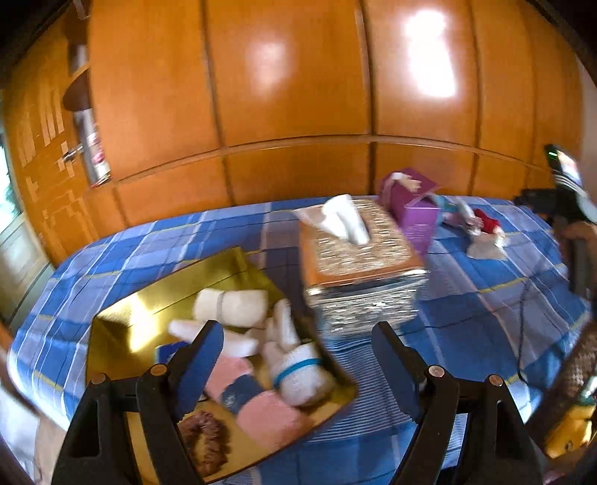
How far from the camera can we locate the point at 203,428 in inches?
6.50

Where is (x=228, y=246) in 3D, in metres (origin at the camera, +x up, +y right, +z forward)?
(0.028, -0.135, 0.441)

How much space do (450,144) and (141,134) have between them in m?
0.881

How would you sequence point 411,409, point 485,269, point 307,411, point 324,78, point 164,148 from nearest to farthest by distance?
1. point 411,409
2. point 307,411
3. point 485,269
4. point 324,78
5. point 164,148

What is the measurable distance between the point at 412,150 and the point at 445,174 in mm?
147

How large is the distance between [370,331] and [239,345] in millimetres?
143

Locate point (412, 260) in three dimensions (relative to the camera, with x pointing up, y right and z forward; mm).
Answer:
(-1, 113, 203)

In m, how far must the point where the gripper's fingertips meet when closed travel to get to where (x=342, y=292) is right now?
0.084

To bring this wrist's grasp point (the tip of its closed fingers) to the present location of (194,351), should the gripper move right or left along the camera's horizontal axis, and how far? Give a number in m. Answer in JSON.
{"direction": "left", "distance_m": 0.042}

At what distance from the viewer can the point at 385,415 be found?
0.175 m

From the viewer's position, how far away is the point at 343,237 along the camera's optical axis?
0.238m

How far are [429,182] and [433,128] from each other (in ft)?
1.291

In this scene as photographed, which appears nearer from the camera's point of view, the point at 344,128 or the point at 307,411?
the point at 307,411

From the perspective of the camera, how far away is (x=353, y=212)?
0.229 meters

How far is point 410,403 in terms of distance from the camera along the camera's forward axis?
63 mm

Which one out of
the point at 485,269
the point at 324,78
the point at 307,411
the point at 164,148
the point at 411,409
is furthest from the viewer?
the point at 164,148

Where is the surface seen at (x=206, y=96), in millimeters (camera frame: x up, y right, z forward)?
(397, -216, 420)

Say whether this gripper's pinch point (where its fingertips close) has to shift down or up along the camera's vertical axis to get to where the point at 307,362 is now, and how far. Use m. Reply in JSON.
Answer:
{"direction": "down", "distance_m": 0.059}

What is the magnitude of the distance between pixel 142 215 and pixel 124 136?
10.34 inches

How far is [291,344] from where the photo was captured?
0.216 metres

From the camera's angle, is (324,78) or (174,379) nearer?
(174,379)

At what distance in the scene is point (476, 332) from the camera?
226 millimetres

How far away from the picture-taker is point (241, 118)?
1.532 feet

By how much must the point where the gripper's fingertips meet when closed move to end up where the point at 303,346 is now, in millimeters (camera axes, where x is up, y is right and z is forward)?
(-47, 7, 77)

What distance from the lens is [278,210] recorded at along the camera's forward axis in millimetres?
539

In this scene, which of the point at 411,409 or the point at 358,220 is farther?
the point at 358,220

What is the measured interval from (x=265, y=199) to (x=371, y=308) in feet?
1.547
